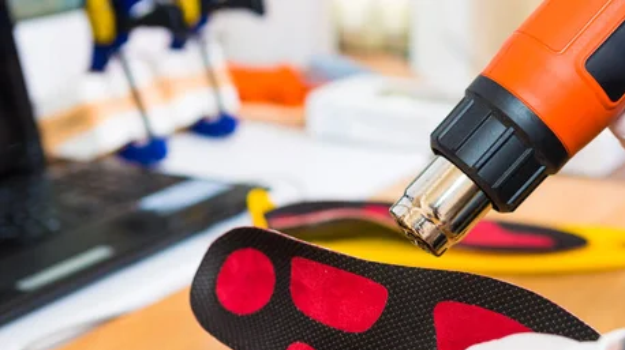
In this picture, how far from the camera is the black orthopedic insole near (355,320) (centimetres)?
about 60.6 cm

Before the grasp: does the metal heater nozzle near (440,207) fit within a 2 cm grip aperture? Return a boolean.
false

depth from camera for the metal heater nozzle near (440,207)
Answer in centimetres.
about 59.2 cm

